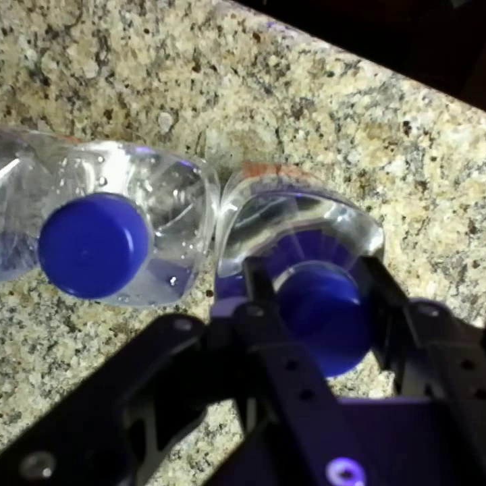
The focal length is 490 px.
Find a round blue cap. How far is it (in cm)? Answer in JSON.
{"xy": [318, 292], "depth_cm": 15.0}
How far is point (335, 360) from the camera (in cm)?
15.1
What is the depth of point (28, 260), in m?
0.196
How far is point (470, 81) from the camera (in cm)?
98.8
